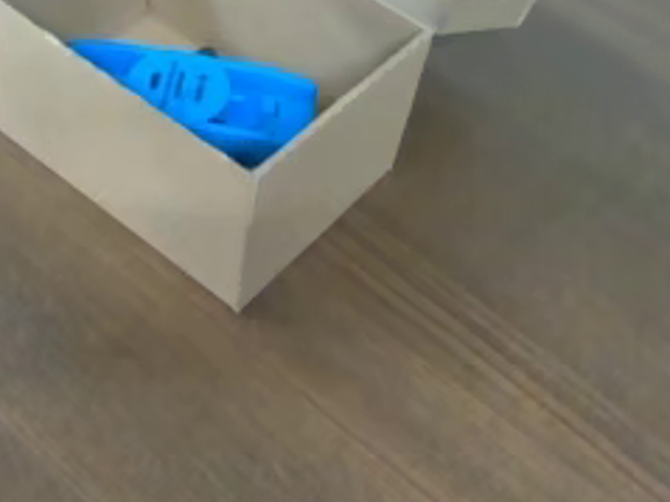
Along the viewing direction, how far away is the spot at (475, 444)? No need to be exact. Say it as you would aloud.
Seventeen inches
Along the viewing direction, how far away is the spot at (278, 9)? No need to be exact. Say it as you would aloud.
Twenty inches
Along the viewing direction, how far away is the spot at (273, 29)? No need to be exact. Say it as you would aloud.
Twenty inches
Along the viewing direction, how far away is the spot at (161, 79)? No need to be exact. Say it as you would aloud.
Nineteen inches
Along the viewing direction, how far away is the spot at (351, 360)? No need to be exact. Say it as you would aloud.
Seventeen inches
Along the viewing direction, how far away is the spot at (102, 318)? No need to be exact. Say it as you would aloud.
Seventeen inches
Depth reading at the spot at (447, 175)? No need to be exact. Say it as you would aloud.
Twenty-one inches
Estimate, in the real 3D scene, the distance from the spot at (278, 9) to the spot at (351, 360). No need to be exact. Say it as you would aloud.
Eight inches
